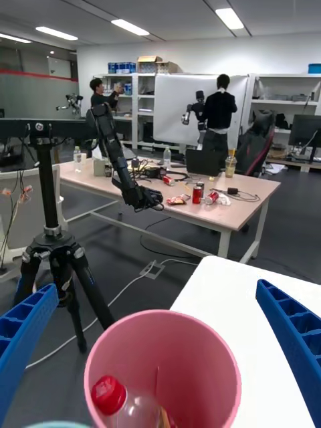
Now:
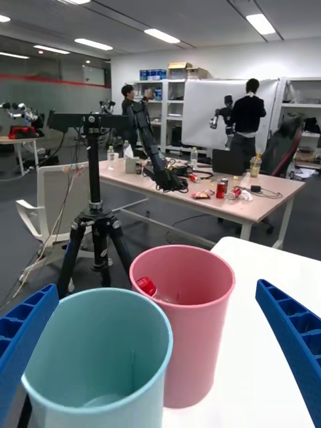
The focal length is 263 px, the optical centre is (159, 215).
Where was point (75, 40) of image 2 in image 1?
[37, 28]
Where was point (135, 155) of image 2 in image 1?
[104, 156]
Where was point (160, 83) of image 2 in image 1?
[130, 77]
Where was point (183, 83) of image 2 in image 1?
[153, 78]
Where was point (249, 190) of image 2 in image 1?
[226, 193]
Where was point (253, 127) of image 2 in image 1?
[225, 123]
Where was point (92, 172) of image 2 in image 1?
[45, 192]
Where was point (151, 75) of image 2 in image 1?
[120, 68]
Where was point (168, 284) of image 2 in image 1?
[144, 361]
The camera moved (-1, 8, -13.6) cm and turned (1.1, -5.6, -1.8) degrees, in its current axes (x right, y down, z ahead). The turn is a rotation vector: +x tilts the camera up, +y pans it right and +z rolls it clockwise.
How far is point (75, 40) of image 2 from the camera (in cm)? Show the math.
Same point in image 1: (37, 28)
Lens distortion: small
Corrected for the turn = (37, 28) rotated by (-1.1, 5.6, 1.8) degrees = (74, 39)
Shift in x = 74 − 75 = -1 px, too small to triangulate
Depth by eye ≈ 656.5 cm
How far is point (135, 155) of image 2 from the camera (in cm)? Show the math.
Same point in image 1: (104, 156)
Lens distortion: small
Corrected for the turn = (104, 156) rotated by (-1.1, 5.6, 1.8) degrees = (132, 161)
Shift in y = 161 − 155 = 6 px, too small to triangulate
Depth by eye ≈ 229.1 cm
